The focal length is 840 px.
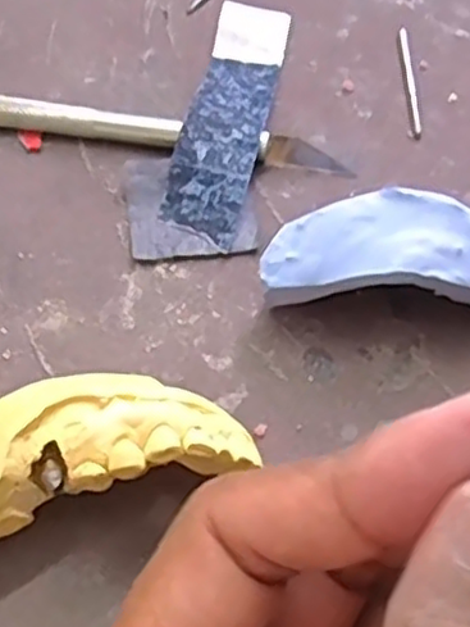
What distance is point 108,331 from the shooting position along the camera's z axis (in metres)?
0.201

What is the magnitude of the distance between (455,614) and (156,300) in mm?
122

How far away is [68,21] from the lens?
0.865ft

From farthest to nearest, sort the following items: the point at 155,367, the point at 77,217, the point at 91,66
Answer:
the point at 91,66 > the point at 77,217 > the point at 155,367

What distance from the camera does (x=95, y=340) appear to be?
0.655 feet

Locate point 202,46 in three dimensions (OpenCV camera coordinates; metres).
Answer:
(-0.010, -0.082, 0.257)

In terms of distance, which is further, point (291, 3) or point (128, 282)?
point (291, 3)

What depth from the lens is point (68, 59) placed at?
0.254 m

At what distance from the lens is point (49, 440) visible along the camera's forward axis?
6.37 inches

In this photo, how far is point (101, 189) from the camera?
225 mm

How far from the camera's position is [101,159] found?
0.231 m

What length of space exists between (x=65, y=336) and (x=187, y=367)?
0.100ft

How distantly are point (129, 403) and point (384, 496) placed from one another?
0.233 ft

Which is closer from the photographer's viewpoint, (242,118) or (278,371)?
(278,371)

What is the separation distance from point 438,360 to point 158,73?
0.121 meters

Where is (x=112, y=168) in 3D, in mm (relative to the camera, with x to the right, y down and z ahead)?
(-34, -40, 229)

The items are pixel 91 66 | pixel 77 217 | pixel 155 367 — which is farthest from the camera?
pixel 91 66

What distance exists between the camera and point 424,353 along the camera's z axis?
203 mm

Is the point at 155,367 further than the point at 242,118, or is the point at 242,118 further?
the point at 242,118

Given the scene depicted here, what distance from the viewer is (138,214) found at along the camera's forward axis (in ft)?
0.723

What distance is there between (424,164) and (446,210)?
1.70 inches

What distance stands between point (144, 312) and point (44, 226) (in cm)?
3.8

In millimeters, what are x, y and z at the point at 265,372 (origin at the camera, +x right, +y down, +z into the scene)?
(7, 14, 197)
